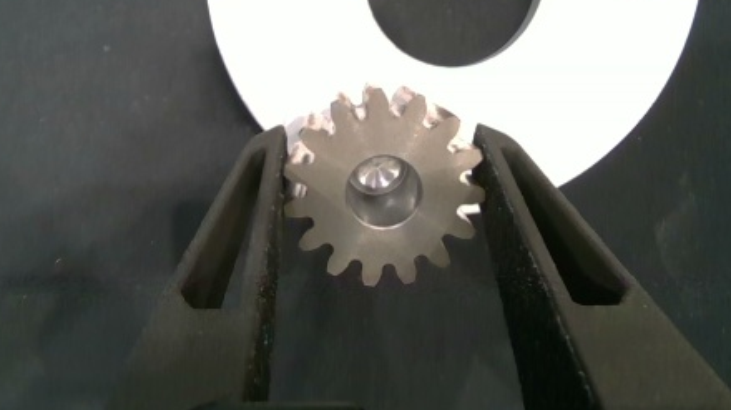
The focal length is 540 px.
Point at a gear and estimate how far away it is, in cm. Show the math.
Position in the image: (377, 166)
Edges: (293, 186), (477, 186)
Apparent span = 477 - 293 = 184 px
True span ≈ 3.8 cm
Distance = focal length * true span / apparent span = 540 * 3.8 / 184 = 11.2 cm
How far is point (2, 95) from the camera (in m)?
0.165
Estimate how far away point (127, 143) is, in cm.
16.7
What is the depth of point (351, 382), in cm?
18.2
